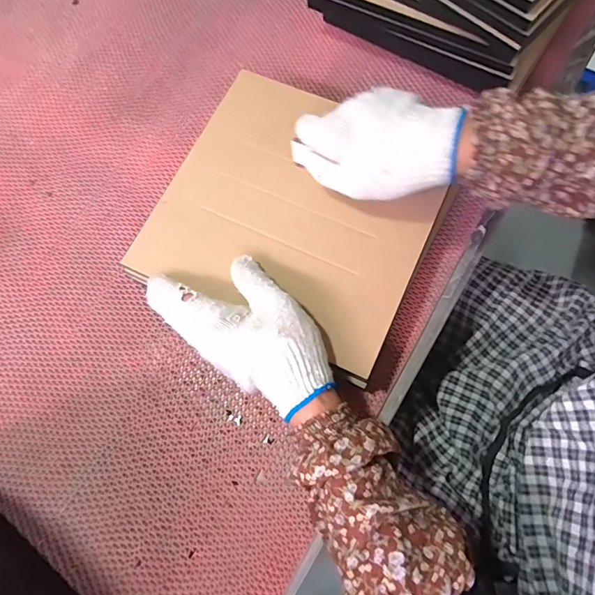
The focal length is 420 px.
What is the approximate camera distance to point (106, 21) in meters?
0.52

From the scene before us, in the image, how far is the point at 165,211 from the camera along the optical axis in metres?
0.40

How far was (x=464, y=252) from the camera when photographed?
1.403ft

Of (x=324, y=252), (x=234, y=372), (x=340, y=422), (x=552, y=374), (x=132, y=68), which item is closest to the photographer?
(x=340, y=422)

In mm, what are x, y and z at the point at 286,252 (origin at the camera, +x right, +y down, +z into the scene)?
(-10, -41, 382)

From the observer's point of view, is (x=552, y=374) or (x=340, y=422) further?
(x=552, y=374)

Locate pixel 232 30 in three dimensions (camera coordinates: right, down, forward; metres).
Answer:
(-0.080, -0.331, 0.511)

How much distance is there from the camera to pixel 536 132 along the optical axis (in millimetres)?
288

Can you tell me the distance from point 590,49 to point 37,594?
2.482ft

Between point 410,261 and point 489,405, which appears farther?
point 489,405

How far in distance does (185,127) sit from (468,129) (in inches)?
12.42

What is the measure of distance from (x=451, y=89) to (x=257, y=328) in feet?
1.19

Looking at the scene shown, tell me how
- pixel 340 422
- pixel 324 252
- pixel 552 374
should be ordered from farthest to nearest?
pixel 552 374, pixel 324 252, pixel 340 422

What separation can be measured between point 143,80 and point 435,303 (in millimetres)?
422

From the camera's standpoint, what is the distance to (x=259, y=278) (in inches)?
13.91

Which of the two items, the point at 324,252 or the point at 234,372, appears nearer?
the point at 234,372

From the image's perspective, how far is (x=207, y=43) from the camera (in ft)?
1.66

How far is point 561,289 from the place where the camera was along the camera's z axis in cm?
52.3

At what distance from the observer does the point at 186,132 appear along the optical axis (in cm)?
47.6

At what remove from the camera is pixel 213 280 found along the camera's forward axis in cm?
37.7

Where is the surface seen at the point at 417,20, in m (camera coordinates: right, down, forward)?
(0.121, -0.280, 0.417)

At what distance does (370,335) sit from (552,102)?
0.724 feet

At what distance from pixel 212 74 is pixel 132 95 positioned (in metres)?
0.10
